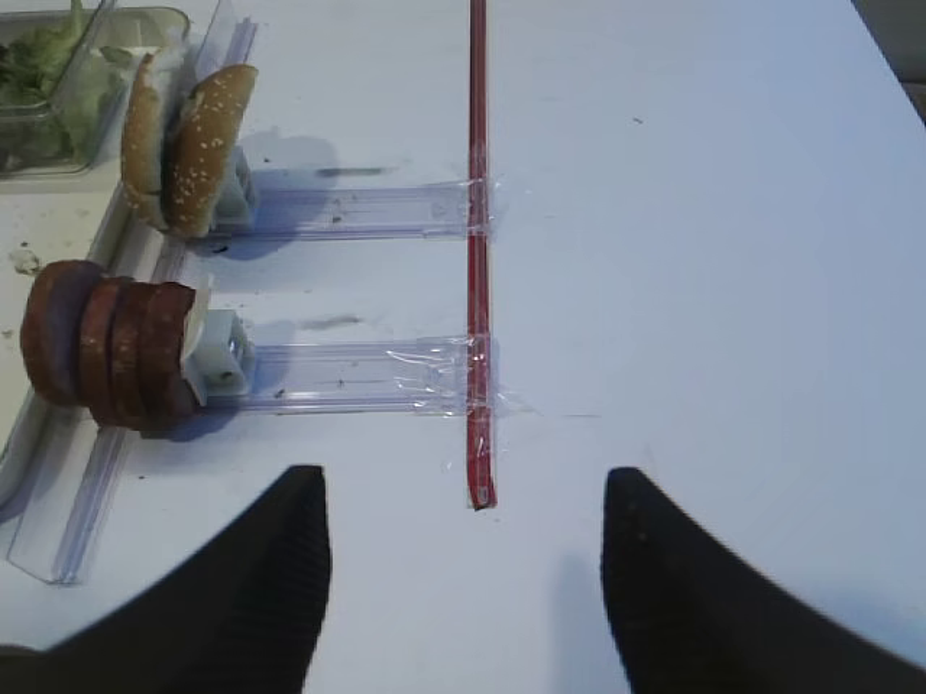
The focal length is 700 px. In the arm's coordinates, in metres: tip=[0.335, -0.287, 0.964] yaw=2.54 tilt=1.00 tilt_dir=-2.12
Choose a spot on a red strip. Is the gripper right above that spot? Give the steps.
Red strip: pixel (478, 260)
Going straight down, the gripper lands at: (499, 681)
Offset right in the image ≈ -0.005 m
Offset up in the image ≈ 0.199 m
Image right, in the arm's axes = (cos(yaw), sin(yaw)) = (cos(2.54), sin(2.54)) = (-0.824, 0.566)
Image up, in the arm's axes = (-sin(yaw), cos(yaw)) = (-0.566, -0.824)
Move = offset right * image right + offset up * image up = -0.005 * (-0.824, 0.566) + 0.199 * (-0.566, -0.824) = (-0.109, -0.167) m
New position = tip + move = (0.335, -0.287) + (-0.109, -0.167) = (0.226, -0.454) m
Length of the move = sqrt((-0.109)^2 + (-0.167)^2) = 0.199 m
Lined up (within 0.02 m)? 0.199 >= 0.02, so no
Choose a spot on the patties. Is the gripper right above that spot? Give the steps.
Patties: pixel (117, 360)
Going straight down, the gripper lands at: (499, 681)
Offset right in the image ≈ -0.140 m
Offset up in the image ≈ 0.104 m
Image right, in the arm's axes = (cos(yaw), sin(yaw)) = (cos(2.54), sin(2.54)) = (-0.824, 0.566)
Image up, in the arm's axes = (-sin(yaw), cos(yaw)) = (-0.566, -0.824)
Move = offset right * image right + offset up * image up = -0.140 * (-0.824, 0.566) + 0.104 * (-0.566, -0.824) = (0.056, -0.165) m
New position = tip + move = (0.335, -0.287) + (0.056, -0.165) = (0.391, -0.452) m
Length of the move = sqrt(0.056^2 + (-0.165)^2) = 0.174 m
Lined up (within 0.02 m)? 0.174 >= 0.02, so no
